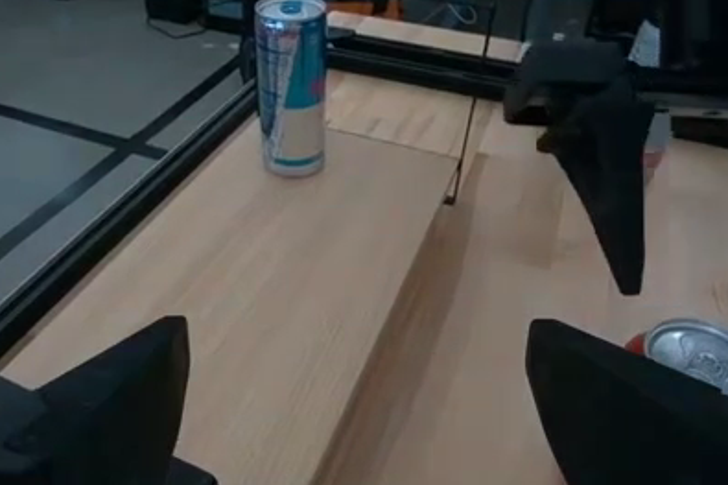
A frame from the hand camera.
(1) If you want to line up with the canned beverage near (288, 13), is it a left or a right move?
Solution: It's left for the canned beverage near (288, 13).
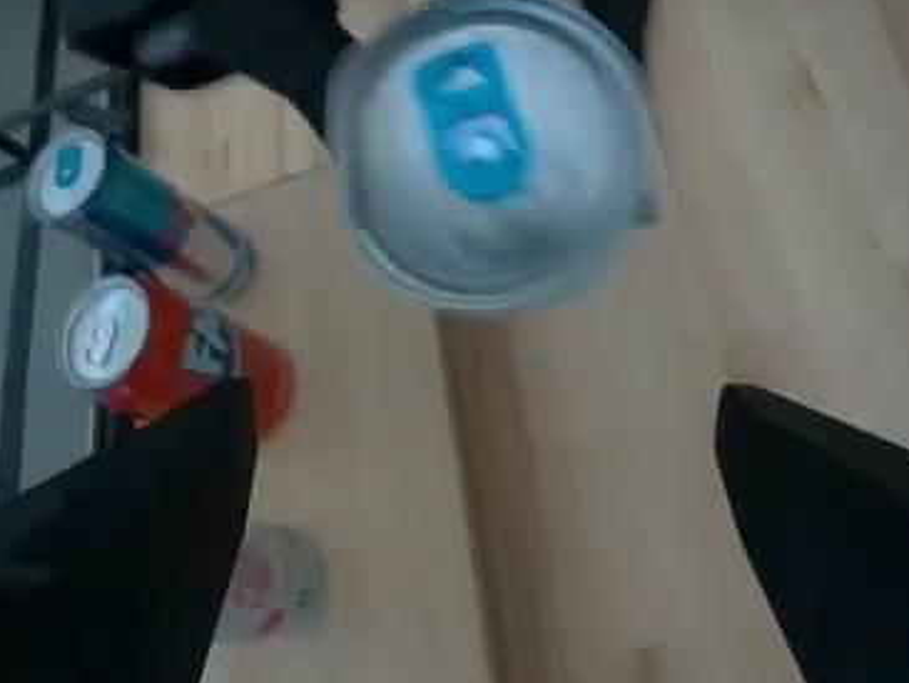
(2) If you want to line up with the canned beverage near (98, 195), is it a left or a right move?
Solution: It's left for the canned beverage near (98, 195).
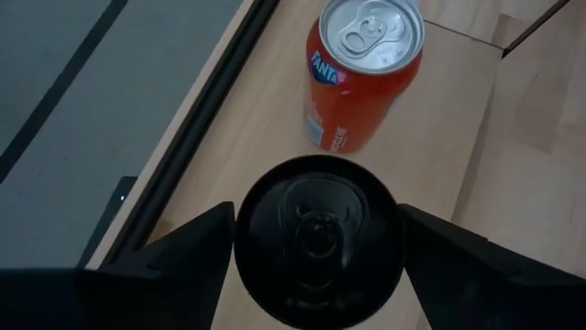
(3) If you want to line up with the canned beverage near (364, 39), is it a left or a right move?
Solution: It's right for the canned beverage near (364, 39).
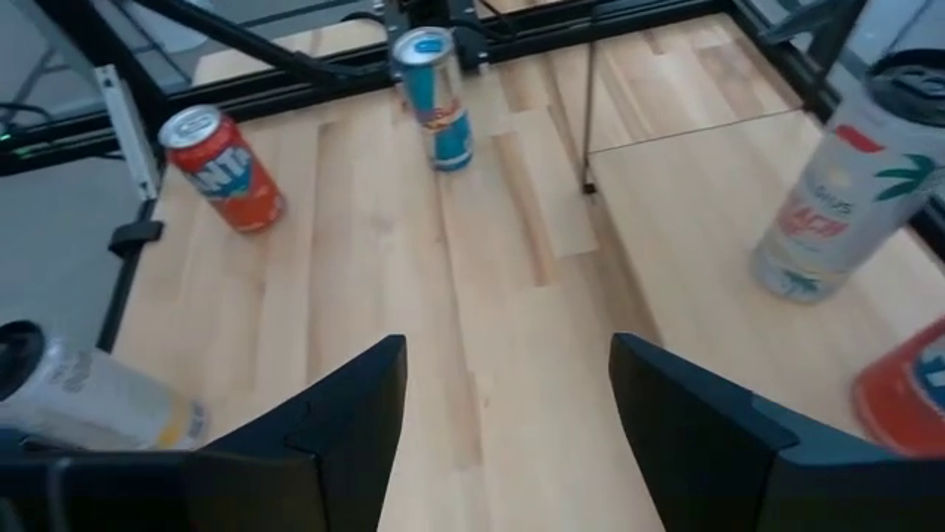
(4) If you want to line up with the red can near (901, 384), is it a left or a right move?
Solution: It's right for the red can near (901, 384).
